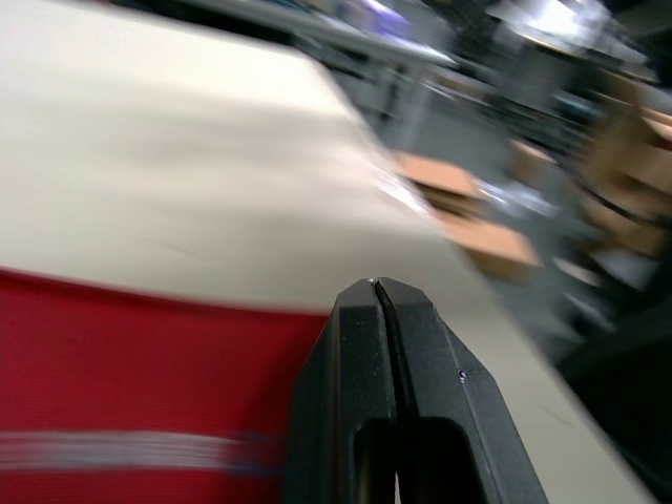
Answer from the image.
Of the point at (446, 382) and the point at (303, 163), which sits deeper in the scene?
point at (303, 163)
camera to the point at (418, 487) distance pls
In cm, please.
6.1
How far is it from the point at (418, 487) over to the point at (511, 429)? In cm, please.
1.6
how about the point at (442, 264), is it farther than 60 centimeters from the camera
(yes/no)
no
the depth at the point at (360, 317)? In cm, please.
7.3
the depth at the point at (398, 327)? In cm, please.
6.9
